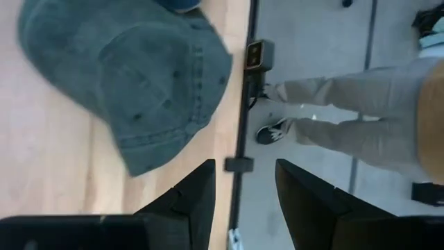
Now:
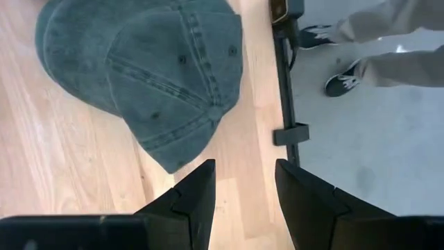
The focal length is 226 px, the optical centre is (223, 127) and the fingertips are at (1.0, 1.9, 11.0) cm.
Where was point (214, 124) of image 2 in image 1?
[188, 137]
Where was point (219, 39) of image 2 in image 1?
[215, 68]
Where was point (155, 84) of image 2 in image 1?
[148, 88]
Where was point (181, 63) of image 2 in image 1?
[174, 77]
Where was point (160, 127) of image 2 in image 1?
[139, 129]
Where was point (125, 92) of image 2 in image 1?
[116, 87]
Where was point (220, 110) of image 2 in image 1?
[196, 126]
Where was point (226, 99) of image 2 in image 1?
[204, 118]
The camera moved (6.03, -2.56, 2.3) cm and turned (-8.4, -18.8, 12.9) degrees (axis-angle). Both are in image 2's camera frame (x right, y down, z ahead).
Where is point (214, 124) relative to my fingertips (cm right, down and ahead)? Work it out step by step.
In image 1: (188, 137)
Lens distortion: small
Corrected for the turn = (188, 137) rotated by (8.4, 18.8, -12.9) degrees = (262, 103)
Shift in x = 262 - 214 = 48 px
Pixels from centre = 262 - 223 = 39 px
Depth = (focal length * move right - pixels from centre * move ahead) / shift = (226 * 6.03 - 39 * 2.3) / 48 = (1362.78 - 89.7) / 48 = 1273.08 / 48 = 26.5 cm
Right of the camera = (x - centre x) * depth / focal length = (214 - 223) * 26.5 / 226 = -1.1 cm
Down from the camera = (y - centre y) * depth / focal length = (124 - 127) * 26.5 / 226 = -0.4 cm
From the fingertips = (right, down, depth) - fingertips = (-1.1, -0.4, 26.5) - (1.0, 1.9, 11.0) = (-2.1, -2.3, 15.5) cm
Between the fingers? no
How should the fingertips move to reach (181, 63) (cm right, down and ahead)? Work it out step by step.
In image 1: (174, 77)
Lens distortion: small
Corrected for the turn = (174, 77) rotated by (8.4, 18.8, -12.9) degrees = (234, 47)
Shift in x = 234 - 181 = 53 px
Pixels from centre = 234 - 223 = 11 px
Depth = (focal length * move right - pixels from centre * move ahead) / shift = (226 * 6.03 - 11 * 2.3) / 53 = (1362.78 - 25.3) / 53 = 1337.48 / 53 = 25.2 cm
Right of the camera = (x - centre x) * depth / focal length = (181 - 223) * 25.2 / 226 = -4.7 cm
Down from the camera = (y - centre y) * depth / focal length = (63 - 127) * 25.2 / 226 = -7.1 cm
From the fingertips = (right, down, depth) - fingertips = (-4.7, -7.1, 25.2) - (1.0, 1.9, 11.0) = (-5.7, -9.0, 14.2) cm
Between the fingers? no
